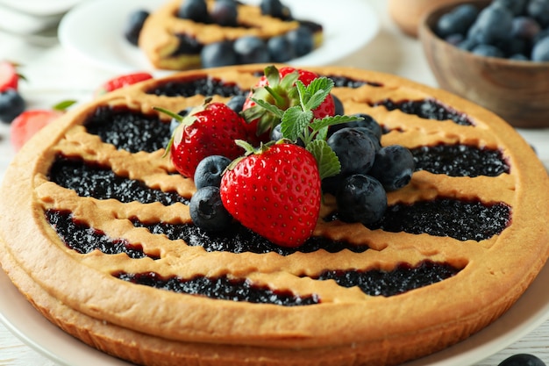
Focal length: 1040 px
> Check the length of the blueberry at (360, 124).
It comes to about 1.9 cm.
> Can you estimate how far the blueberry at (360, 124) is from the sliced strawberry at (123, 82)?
Estimated: 14.8 cm.
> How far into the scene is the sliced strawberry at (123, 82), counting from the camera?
Approximately 49.5 cm.
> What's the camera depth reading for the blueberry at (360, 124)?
Somewhere near 39.3 cm.
